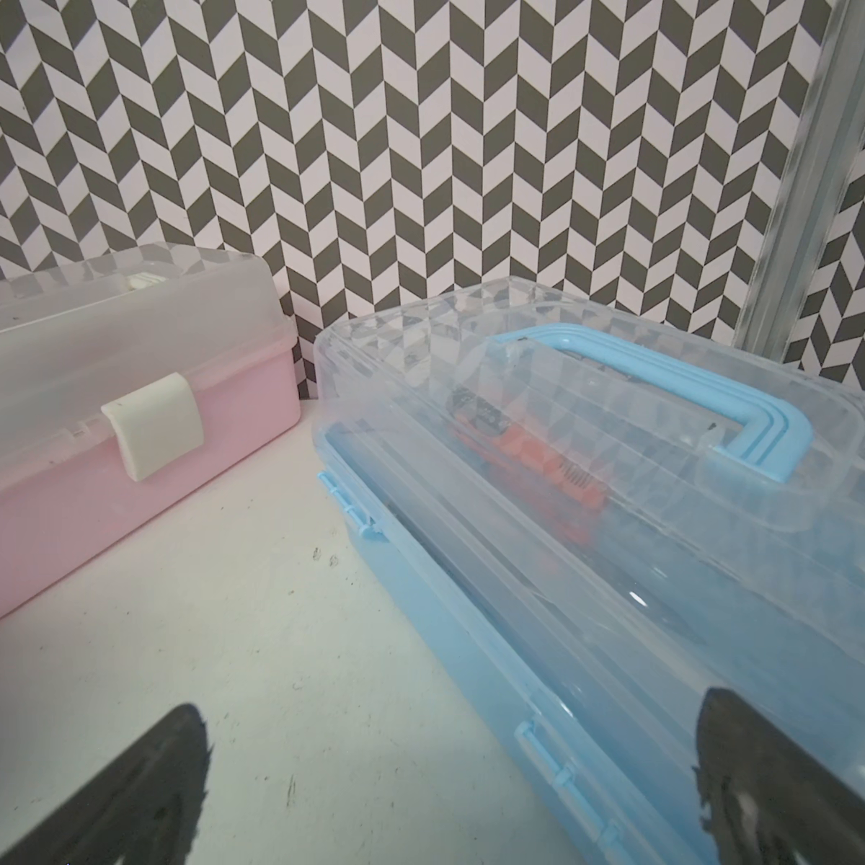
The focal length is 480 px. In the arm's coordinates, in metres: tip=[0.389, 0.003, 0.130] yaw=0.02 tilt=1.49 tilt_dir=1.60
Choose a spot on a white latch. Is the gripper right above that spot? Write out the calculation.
White latch: at (153, 429)
Spot straight below the gripper: below the picture
Offset right in the picture ≈ -0.168 m
Offset up in the picture ≈ 0.216 m
Picture right, in the arm's axes = (cos(yaw), sin(yaw)) = (cos(0.02), sin(0.02)) = (1.000, 0.020)
Picture up, in the arm's axes = (-sin(yaw), cos(yaw)) = (-0.020, 1.000)
Move = offset right × picture right + offset up × picture up = -0.168 × (1.000, 0.020) + 0.216 × (-0.020, 1.000) = (-0.172, 0.213) m
Target = tip + move = (0.389, 0.003) + (-0.172, 0.213) = (0.217, 0.216) m
Distance to move = √((-0.172)² + 0.213²) = 0.274 m
Lined up (within 0.02 m)? 0.274 ≥ 0.02, so no
